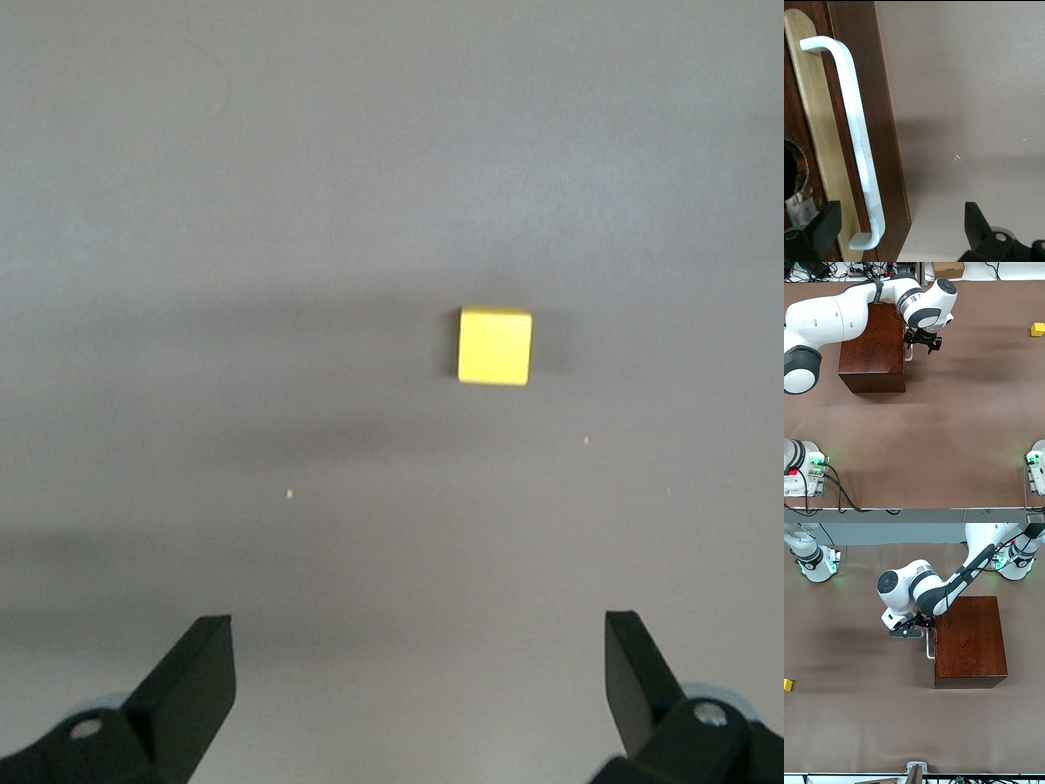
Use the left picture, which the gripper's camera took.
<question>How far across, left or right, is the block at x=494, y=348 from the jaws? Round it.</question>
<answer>4 centimetres right</answer>
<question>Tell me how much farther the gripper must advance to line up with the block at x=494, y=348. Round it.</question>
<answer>29 centimetres</answer>
